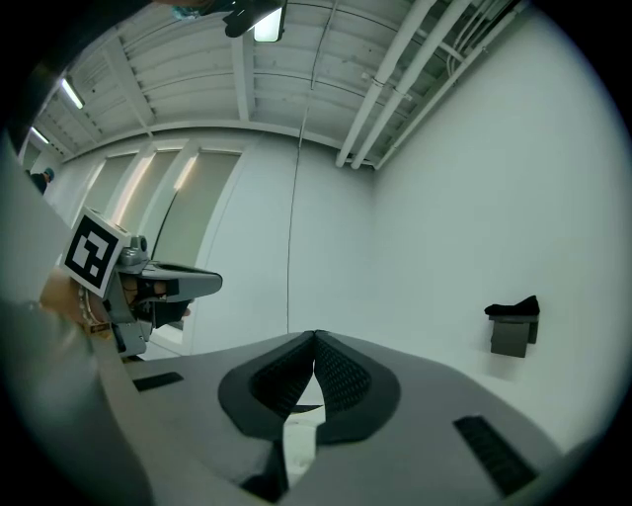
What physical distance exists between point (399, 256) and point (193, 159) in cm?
261.7

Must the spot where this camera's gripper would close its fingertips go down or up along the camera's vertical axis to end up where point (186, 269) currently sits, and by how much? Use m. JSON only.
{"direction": "up", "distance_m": 0.034}

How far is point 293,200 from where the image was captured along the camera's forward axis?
140.4 centimetres

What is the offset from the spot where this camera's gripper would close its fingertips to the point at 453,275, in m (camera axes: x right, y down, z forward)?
(0.691, 0.042, 0.469)

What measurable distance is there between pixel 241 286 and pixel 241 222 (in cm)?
55.9

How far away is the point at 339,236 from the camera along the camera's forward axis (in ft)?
4.645

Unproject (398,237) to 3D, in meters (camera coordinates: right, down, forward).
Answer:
(0.663, -0.146, 1.091)

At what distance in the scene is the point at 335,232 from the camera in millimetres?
1418

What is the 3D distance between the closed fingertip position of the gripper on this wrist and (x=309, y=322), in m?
1.177

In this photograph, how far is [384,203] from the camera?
1.394 m

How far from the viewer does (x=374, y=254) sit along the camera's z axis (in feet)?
4.536

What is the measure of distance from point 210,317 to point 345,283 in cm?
117.8

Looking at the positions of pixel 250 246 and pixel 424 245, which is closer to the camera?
pixel 424 245

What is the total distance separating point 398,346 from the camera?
0.792 metres

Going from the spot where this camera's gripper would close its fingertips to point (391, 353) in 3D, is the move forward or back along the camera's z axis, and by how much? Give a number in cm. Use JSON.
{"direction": "back", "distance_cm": 3.7}

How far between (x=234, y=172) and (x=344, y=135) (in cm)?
134.7

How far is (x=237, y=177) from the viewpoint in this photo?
134.5 centimetres

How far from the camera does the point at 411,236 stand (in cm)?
94.8

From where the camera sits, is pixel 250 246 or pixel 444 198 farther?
pixel 250 246

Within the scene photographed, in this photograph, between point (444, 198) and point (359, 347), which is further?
point (444, 198)

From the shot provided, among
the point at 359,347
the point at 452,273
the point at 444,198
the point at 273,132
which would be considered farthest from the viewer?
the point at 273,132

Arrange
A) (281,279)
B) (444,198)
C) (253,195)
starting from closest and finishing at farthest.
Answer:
(444,198)
(281,279)
(253,195)

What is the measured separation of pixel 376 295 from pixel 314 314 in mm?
550

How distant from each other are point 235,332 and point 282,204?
3.941ft

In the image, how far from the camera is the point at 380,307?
110.0 centimetres

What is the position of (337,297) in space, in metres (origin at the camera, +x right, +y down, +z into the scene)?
(0.194, 0.368, 1.272)

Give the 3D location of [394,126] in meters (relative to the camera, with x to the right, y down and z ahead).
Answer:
(0.920, -1.496, 1.284)
